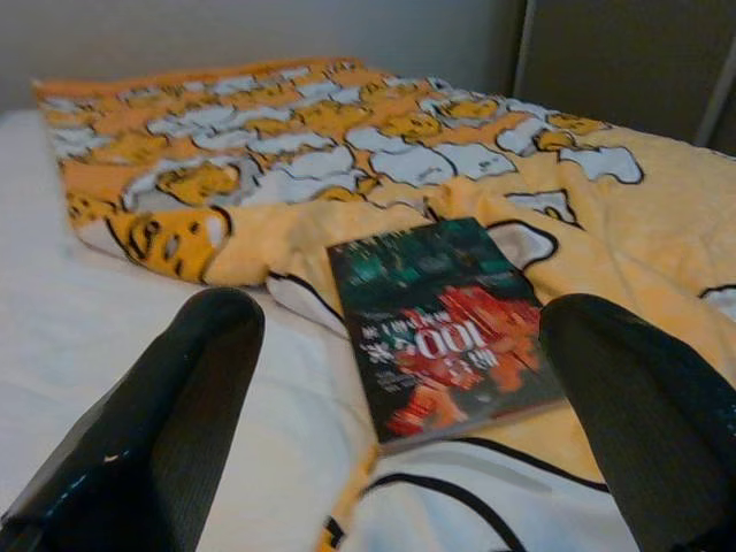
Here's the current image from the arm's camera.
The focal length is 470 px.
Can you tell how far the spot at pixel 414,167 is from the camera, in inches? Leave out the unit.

24.5

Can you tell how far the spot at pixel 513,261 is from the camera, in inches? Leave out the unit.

14.6

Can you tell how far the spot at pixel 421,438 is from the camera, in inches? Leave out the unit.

10.3

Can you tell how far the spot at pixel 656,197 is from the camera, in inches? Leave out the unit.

20.6

